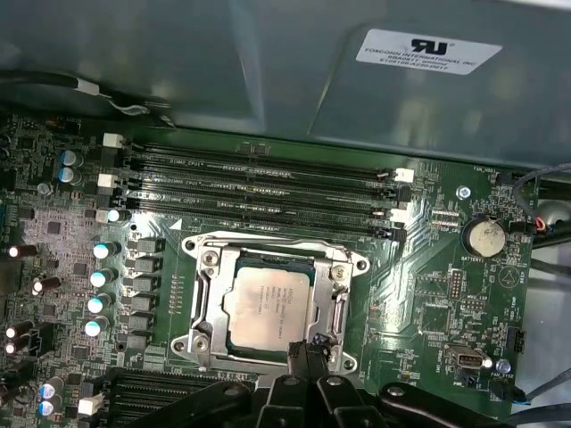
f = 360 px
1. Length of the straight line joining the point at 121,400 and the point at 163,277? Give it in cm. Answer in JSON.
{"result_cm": 7.1}
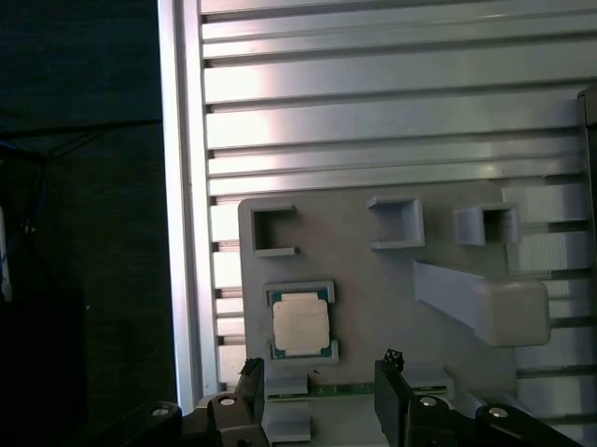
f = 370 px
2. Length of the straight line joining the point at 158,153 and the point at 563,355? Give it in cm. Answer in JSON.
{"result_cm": 114.5}
